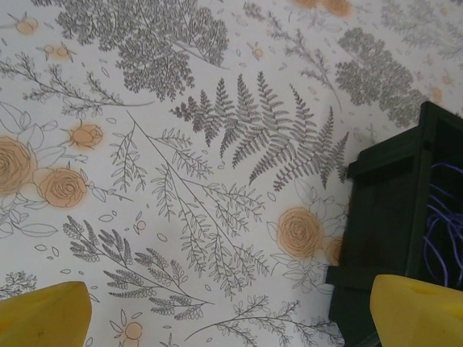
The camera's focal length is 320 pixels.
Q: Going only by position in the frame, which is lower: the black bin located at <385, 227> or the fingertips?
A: The fingertips.
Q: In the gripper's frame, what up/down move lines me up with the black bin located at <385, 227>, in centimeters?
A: Down 5.0 cm.
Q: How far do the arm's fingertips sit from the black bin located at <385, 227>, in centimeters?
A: 16.0 cm.
